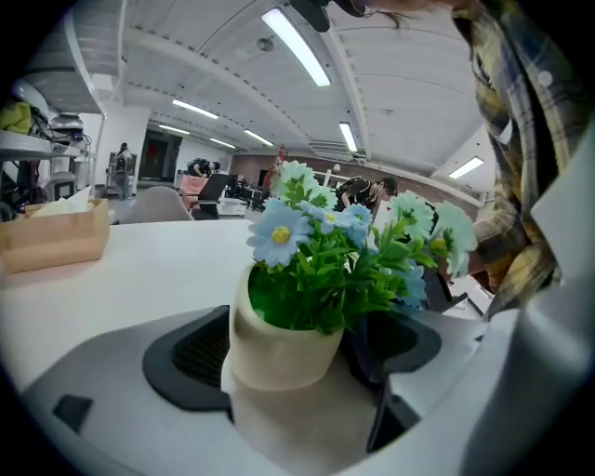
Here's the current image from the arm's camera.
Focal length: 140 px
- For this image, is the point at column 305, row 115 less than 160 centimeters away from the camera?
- No
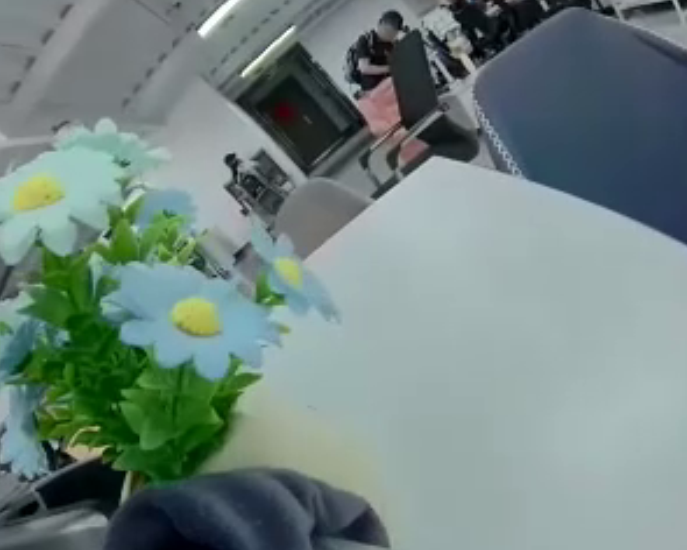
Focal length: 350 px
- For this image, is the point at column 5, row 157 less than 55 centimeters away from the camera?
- No
